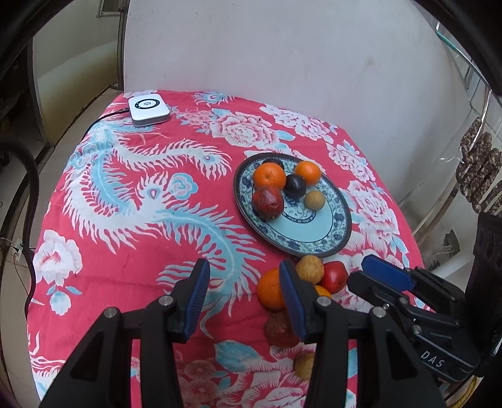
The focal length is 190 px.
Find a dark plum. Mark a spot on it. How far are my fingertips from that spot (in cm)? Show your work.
Where the fingertips would meet: pixel (242, 264), depth: about 13.1 cm
Dark plum: pixel (295, 186), depth: about 20.5 cm
Ahead = object depth - fingertip depth = 20.5 - 13.1 = 7.4 cm
Right of the fingertips: about 5.8 cm
Down from the fingertips: about -6.6 cm
Total distance = sqrt(ahead^2 + right^2 + down^2) = sqrt(7.4^2 + 5.8^2 + (-6.6)^2) = 11.5 cm
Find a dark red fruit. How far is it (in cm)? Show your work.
Pixel: (267, 201)
Edge pixels: (267, 185), (267, 221)
Size in the image = 221 - 185 = 36 px
True size: about 3.2 cm
Depth = focal length * true size / size in the image = 190 * 3.2 / 36 = 16.9 cm
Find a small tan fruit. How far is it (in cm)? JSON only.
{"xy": [314, 200], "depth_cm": 20.2}
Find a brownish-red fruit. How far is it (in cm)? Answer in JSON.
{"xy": [279, 330], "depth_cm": 11.4}
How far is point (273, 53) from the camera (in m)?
0.28
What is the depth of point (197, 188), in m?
0.19
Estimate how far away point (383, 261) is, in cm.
13.6
